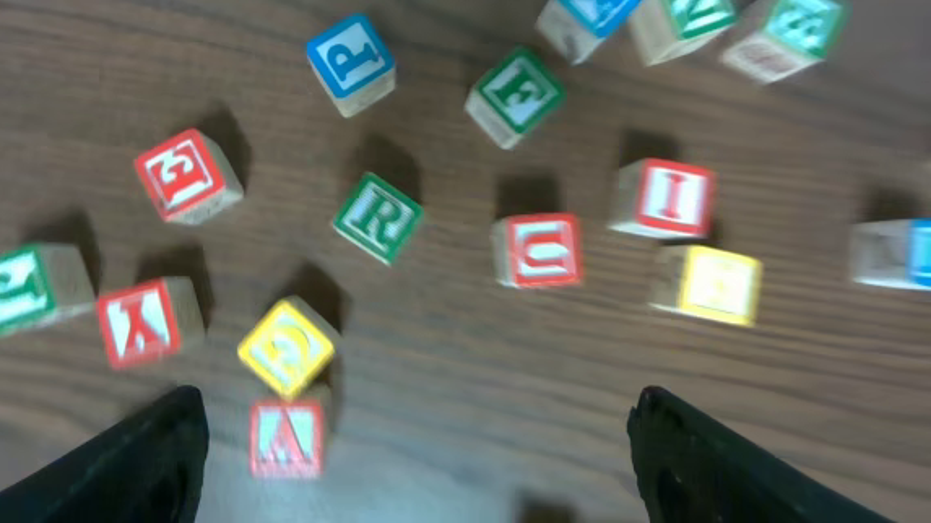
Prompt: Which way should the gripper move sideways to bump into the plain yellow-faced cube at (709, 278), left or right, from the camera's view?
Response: right

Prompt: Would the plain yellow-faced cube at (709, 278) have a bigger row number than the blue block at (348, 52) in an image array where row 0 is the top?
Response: yes

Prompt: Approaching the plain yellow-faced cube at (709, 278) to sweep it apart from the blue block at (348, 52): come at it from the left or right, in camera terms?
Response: left

